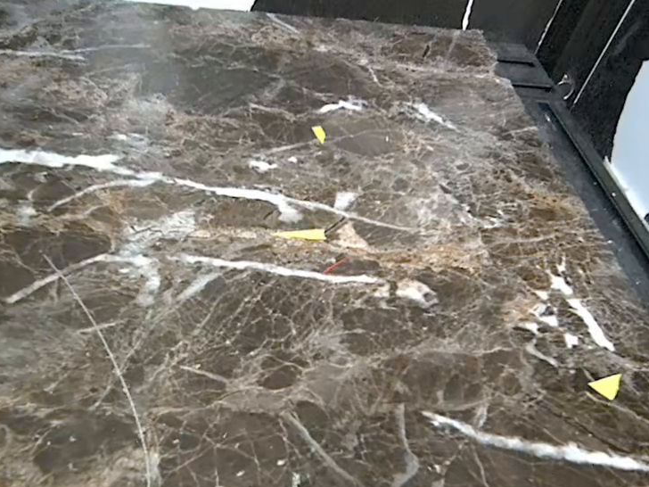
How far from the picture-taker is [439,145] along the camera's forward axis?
33.9 centimetres

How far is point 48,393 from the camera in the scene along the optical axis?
185mm

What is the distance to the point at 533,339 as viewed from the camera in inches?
10.01

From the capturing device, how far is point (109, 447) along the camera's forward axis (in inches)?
6.99

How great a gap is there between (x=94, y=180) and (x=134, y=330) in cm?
8.1

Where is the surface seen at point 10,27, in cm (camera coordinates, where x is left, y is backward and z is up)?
(17.7, -33.2, 11.2)

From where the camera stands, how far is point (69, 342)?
0.658 feet

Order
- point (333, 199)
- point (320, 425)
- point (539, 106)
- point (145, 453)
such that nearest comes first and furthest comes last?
1. point (145, 453)
2. point (320, 425)
3. point (333, 199)
4. point (539, 106)

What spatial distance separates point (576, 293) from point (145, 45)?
25.6 cm

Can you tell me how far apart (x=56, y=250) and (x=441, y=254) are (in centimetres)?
16.5

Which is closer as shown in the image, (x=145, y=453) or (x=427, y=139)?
(x=145, y=453)

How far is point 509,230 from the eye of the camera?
0.301 m

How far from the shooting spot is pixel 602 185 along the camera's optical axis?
15.20 inches

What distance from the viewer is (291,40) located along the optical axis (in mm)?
387

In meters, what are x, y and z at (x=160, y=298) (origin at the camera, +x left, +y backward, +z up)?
(0.064, -0.223, -0.020)

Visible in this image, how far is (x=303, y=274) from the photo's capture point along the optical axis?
250mm

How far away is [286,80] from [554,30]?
221 mm

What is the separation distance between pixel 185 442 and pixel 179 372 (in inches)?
1.02

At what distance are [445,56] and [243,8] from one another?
0.134m

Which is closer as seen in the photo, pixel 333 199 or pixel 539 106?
pixel 333 199

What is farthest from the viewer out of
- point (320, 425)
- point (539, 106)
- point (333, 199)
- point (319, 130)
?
point (539, 106)

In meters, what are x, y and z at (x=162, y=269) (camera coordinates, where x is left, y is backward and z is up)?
(0.066, -0.234, -0.010)
